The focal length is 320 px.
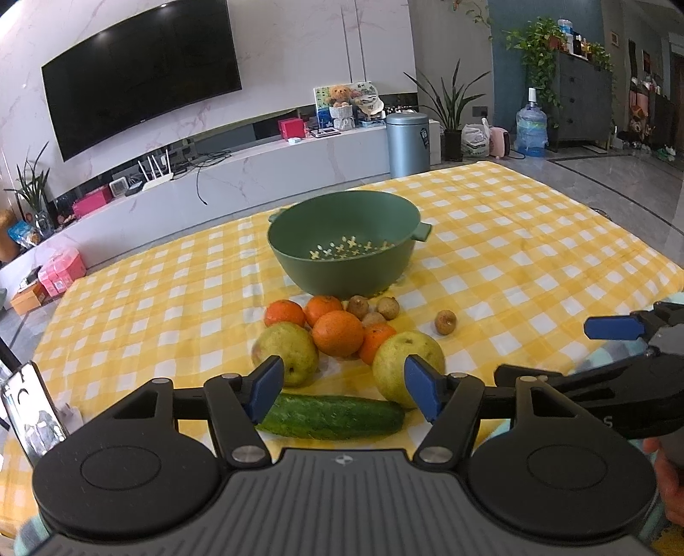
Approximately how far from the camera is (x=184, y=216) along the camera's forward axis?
163.8 centimetres

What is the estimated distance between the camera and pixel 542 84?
1899mm

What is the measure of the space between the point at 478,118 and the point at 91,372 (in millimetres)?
2757

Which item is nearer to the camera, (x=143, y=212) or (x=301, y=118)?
(x=143, y=212)

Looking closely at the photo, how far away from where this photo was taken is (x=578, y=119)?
2.067 meters

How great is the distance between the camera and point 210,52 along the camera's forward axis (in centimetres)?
129.2

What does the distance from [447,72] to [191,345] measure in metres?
2.426

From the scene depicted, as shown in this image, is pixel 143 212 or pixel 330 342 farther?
pixel 143 212

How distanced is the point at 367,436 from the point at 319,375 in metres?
0.085

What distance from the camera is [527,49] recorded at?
5.735 feet

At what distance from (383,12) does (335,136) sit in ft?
3.254

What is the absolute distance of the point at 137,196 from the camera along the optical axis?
146.5 centimetres

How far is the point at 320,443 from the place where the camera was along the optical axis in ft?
0.816

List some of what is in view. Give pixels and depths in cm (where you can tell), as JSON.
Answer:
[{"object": "grey bin", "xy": [408, 143], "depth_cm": 161.6}, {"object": "phone", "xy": [30, 413]}, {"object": "low white cabinet", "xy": [257, 171], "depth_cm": 166.0}, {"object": "cucumber", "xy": [331, 417], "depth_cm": 23.6}, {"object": "green colander bowl", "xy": [342, 252]}, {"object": "yellow checked tablecloth", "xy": [513, 240], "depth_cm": 45.5}]

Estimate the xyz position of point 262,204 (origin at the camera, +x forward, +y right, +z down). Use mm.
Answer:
(1775, -466, -474)

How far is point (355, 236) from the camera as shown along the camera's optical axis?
0.498 metres

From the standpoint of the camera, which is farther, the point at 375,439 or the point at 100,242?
the point at 100,242

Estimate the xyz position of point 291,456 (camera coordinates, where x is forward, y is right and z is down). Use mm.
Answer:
(60, -11, 36)
